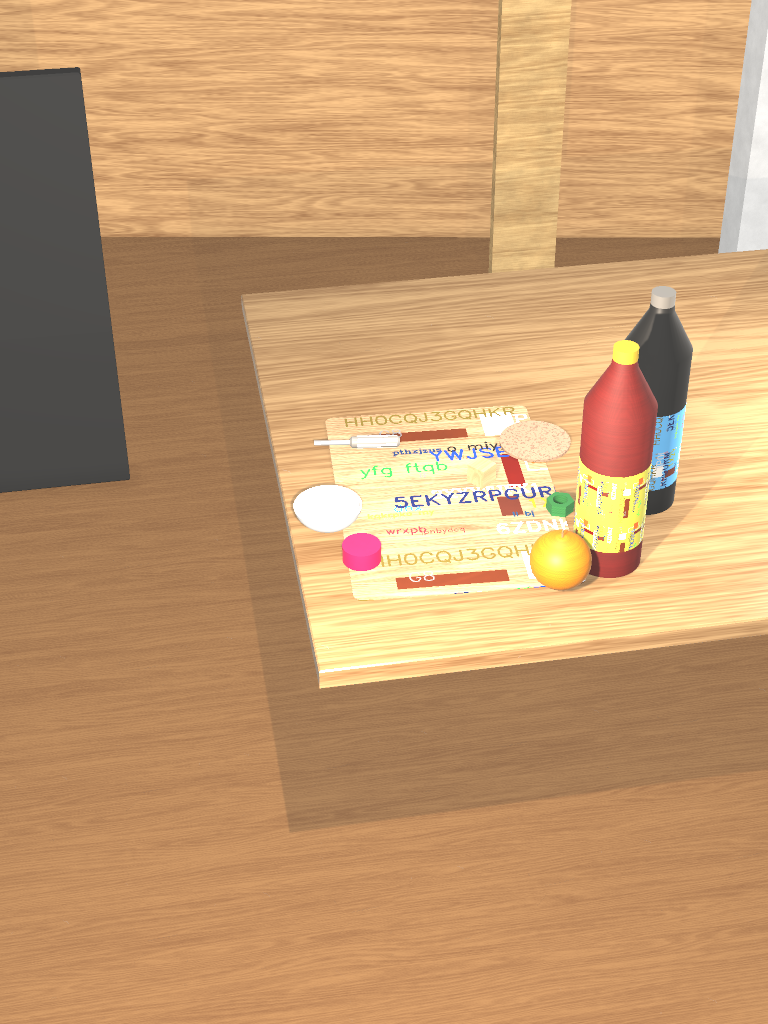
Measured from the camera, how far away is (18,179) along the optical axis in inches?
128.82

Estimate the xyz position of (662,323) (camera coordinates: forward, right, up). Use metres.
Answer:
(1.961, 0.345, 0.234)

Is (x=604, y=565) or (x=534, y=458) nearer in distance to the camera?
(x=604, y=565)

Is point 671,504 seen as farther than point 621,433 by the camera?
Yes

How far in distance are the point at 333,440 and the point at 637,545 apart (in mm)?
482

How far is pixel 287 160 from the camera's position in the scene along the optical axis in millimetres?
4639

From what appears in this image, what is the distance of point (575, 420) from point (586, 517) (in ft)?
1.192

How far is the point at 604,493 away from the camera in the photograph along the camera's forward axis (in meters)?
1.921

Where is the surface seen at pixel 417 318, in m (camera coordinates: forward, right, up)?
(2.538, 0.054, 0.311)

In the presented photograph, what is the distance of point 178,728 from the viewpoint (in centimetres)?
307.6

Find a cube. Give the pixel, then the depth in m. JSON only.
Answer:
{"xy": [481, 472], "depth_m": 2.139}

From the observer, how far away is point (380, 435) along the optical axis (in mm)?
2230

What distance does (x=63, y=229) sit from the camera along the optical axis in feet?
11.002

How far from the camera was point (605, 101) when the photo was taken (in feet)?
14.828

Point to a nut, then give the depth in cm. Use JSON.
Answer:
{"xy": [560, 504], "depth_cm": 209.4}

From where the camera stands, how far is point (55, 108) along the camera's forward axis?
3198mm

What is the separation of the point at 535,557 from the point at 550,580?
34mm

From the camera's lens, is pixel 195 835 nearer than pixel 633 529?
No

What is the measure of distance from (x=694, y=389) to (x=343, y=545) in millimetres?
660
